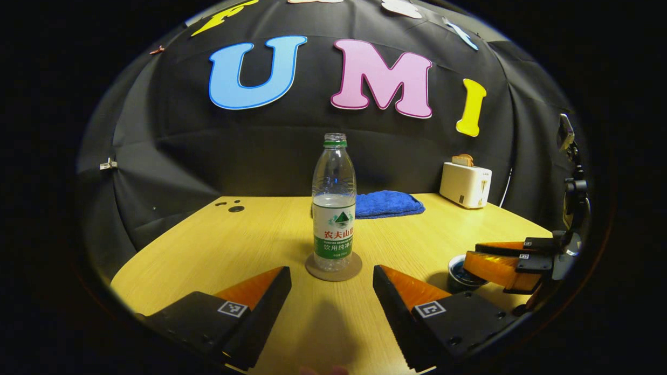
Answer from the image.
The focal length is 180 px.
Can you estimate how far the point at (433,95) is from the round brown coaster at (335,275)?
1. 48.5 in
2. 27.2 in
2
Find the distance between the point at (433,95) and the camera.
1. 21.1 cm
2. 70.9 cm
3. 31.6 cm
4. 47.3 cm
4
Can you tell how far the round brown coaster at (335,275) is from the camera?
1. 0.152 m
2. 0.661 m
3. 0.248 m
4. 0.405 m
3
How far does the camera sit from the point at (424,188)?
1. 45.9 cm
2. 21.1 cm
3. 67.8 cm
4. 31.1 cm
3
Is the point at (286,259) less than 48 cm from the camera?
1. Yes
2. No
1
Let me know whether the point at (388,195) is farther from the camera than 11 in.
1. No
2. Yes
2
